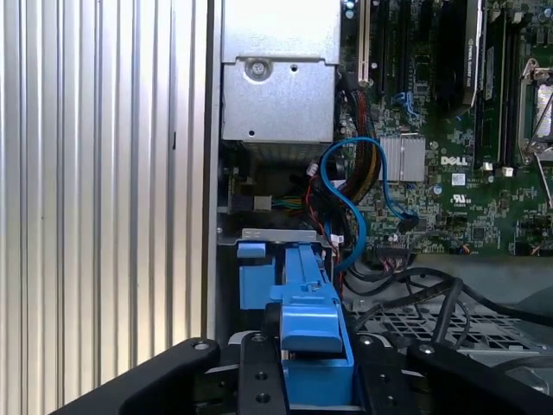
**Guess how far the spot at pixel (414, 192) is from the lens.
a. 57.3 cm b. 33.4 cm c. 19.5 cm d. 98.3 cm**
b

**Guess how far the spot at pixel (314, 35) is from the lens.
a. 18.8 cm b. 10.1 cm c. 5.4 cm d. 35.2 cm**
a

**Guess how far the spot at pixel (465, 311) is from the lens.
a. 17.6 cm b. 33.4 cm c. 63.7 cm**
b

